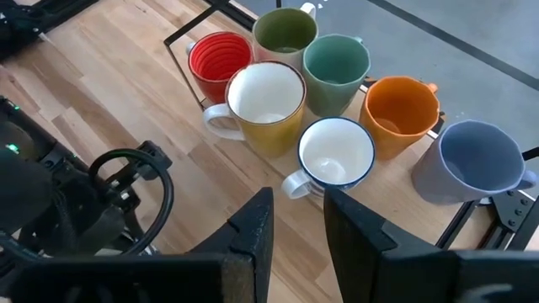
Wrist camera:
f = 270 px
(1) If the image were wrongly displayed as its mirror image, which way would one look from the handle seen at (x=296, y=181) to find the cup, right or left?
Solution: left
(2) Suppose the handle leans over sideways onto the cup. Which side of the handle should be propped, right or left, camera's view?
Solution: right
(3) If this image is rotated 90 degrees counterclockwise, would the white blue-rimmed mug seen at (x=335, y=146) end up below or above the gripper?
Solution: above
